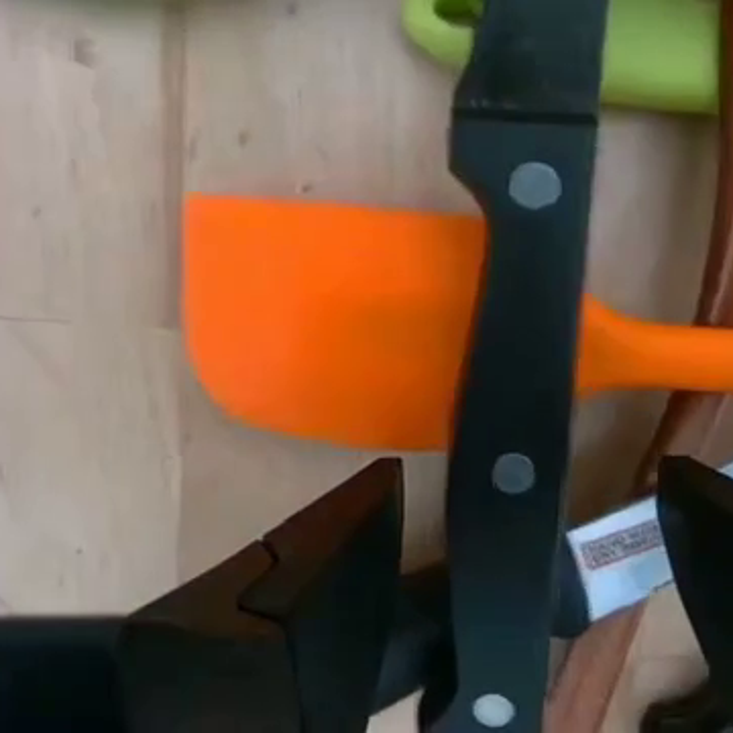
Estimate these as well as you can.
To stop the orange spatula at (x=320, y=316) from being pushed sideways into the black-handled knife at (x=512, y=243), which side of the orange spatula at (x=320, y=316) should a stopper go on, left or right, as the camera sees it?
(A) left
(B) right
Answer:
B
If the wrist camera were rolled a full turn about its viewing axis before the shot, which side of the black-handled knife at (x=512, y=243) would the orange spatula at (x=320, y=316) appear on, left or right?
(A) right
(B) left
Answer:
B
